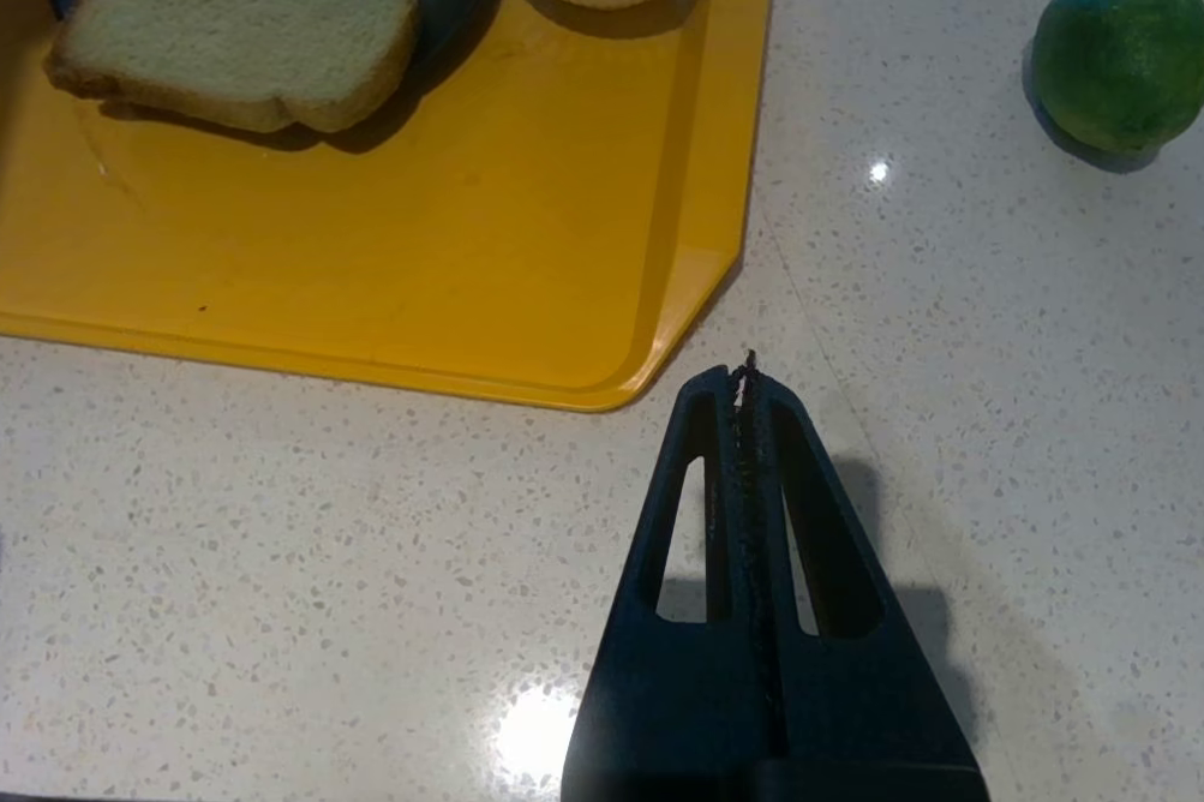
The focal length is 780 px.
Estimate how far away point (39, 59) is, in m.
0.338
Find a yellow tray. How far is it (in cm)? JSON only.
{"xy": [483, 253], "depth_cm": 31.9}
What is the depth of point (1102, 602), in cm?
28.8
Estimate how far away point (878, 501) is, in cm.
29.7
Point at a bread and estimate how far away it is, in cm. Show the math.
Location: (249, 64)
Edges: (45, 66), (405, 66)
Apparent span = 405 - 45 = 360 px
Actual span ≈ 14.1 cm
Distance from the camera = focal length · actual span / apparent span = 780 · 14.1 / 360 = 30.6 cm
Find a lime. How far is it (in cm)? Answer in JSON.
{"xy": [1122, 52], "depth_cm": 29.6}
